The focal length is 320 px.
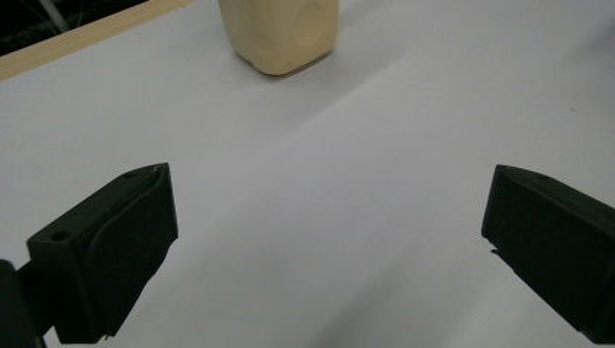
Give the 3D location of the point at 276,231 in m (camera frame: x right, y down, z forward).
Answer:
(-0.019, 0.034, 0.187)

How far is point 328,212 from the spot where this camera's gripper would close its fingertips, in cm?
8.5

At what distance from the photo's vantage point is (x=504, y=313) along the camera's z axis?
0.156m

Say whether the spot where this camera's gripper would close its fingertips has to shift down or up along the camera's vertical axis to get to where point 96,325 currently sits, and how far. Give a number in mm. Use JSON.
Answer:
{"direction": "down", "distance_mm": 28}

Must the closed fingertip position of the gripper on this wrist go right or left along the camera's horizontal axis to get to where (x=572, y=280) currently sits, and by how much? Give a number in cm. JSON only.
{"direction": "right", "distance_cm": 4.7}

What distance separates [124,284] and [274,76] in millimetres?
233

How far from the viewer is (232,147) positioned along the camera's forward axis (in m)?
0.228

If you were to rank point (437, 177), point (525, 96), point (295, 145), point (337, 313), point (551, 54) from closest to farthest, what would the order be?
point (337, 313) < point (437, 177) < point (295, 145) < point (525, 96) < point (551, 54)

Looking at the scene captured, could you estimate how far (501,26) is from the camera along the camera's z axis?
12.19 inches

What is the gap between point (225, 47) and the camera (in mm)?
305

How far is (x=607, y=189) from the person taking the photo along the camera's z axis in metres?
0.196

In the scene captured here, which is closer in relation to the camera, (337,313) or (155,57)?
(337,313)

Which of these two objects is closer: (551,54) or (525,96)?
(525,96)

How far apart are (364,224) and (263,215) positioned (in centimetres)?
6.2

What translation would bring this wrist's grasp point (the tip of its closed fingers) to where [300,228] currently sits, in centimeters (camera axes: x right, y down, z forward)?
(-1.4, 3.0, 7.6)

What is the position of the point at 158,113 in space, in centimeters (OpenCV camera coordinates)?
(-11.9, -4.8, 25.1)

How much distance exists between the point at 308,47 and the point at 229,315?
0.207 metres

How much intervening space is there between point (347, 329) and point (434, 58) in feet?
0.791

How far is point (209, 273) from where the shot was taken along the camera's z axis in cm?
17.3

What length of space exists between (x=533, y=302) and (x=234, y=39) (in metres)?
0.279

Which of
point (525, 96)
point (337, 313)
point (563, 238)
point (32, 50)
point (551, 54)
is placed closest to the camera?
point (563, 238)

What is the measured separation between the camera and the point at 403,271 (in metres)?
0.170

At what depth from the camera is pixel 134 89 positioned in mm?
272

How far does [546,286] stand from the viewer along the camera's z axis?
74 millimetres

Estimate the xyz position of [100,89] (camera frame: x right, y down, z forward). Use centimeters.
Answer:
(-18.2, -7.5, 27.5)

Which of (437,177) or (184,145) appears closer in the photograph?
(437,177)

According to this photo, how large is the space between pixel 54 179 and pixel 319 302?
0.201 m
